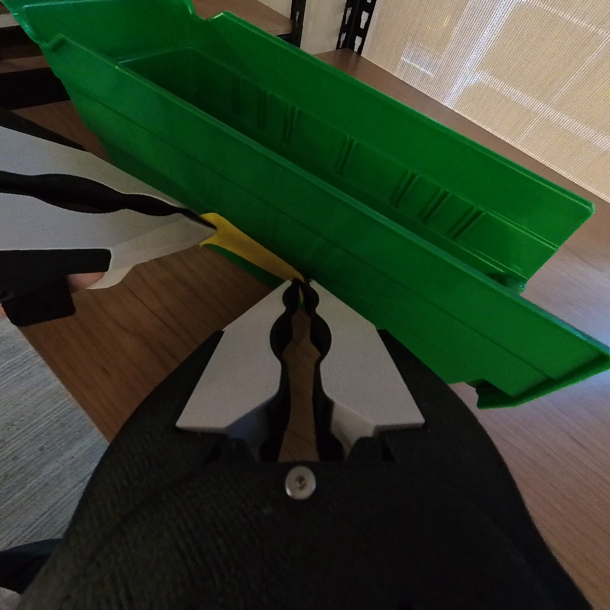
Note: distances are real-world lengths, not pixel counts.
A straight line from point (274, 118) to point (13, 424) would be 1550 mm long.
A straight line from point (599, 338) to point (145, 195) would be 376 mm long.
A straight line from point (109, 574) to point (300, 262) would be 124 mm long.
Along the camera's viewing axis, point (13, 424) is 1028 mm out.
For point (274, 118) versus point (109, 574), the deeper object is point (274, 118).
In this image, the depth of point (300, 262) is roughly 142 mm.
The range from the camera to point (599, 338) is 235 mm.
